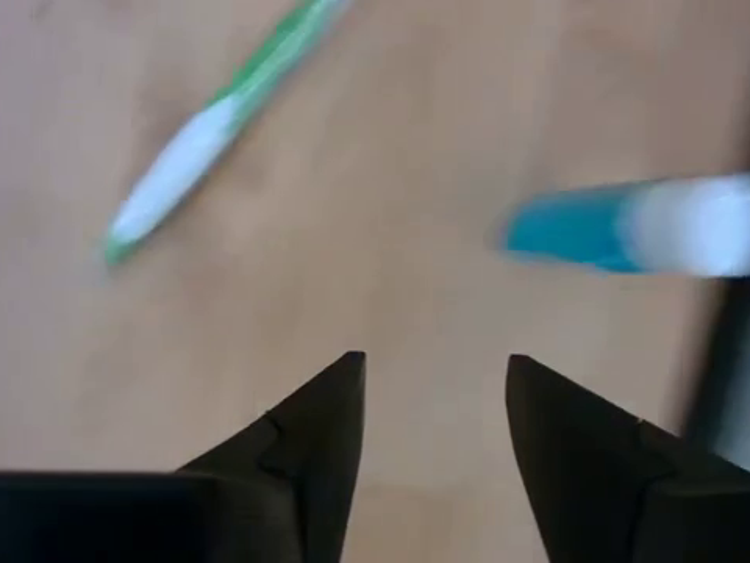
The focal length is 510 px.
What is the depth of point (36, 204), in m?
0.17
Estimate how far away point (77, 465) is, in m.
0.18
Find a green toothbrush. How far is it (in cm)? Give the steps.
Pixel: (183, 163)
Endpoints: (204, 111), (233, 137)
Size in pixels = sqrt((233 - 204)^2 + (137 - 111)^2) = 39 px
Real size ≈ 1.2 cm
Distance = focal length * real size / size in pixels = 510 * 1.2 / 39 = 15.7 cm
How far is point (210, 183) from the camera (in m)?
0.18
